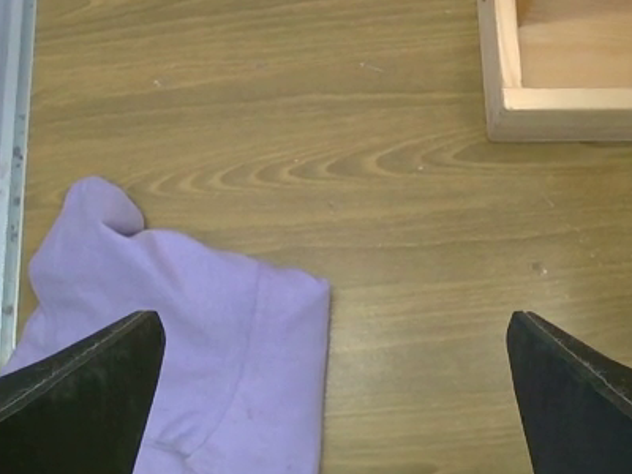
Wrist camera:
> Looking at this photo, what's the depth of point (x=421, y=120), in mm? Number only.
457
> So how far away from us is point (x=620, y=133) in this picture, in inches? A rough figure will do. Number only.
17
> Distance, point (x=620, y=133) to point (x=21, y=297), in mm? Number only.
439
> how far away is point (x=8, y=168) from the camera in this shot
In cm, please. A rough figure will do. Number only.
49
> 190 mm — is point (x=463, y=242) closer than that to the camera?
No
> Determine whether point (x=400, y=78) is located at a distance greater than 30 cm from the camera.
Yes
